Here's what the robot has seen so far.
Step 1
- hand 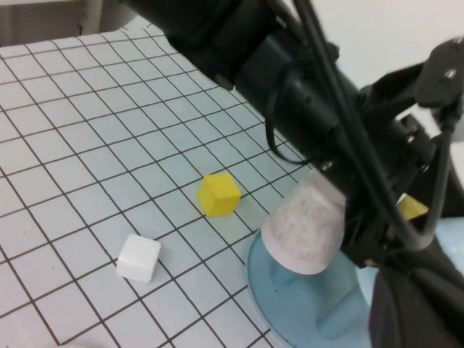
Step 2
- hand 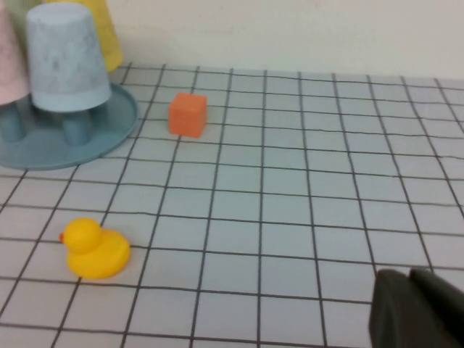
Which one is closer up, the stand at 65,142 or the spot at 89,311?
The spot at 89,311, it seems.

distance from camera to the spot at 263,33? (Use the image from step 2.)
About 0.583 m.

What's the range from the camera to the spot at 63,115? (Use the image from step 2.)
About 0.439 m from the camera.

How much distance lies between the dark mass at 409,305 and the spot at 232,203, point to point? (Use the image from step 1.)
Just about 0.390 m.

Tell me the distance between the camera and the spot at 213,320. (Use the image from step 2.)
Depth: 0.321 m.

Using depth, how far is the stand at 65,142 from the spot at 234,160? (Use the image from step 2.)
About 0.179 m, straight-line.

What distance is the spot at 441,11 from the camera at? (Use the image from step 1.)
The depth is 0.432 m.

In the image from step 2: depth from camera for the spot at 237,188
0.428 m or so.

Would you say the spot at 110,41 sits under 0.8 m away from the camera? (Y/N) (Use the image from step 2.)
Y

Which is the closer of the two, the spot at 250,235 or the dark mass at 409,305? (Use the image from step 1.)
The dark mass at 409,305.

